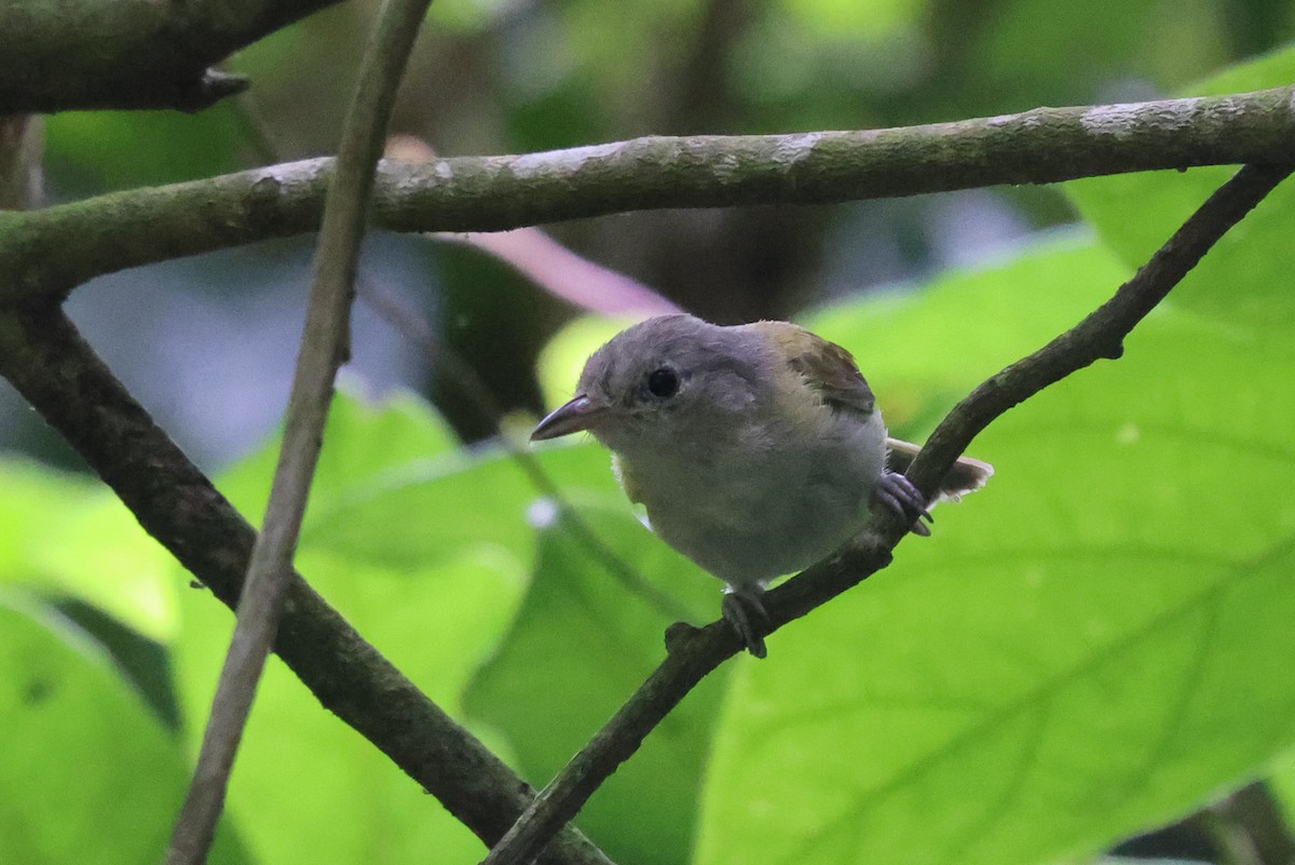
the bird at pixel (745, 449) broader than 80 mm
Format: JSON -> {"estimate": false}
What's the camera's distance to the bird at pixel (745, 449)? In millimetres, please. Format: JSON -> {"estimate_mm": 337}
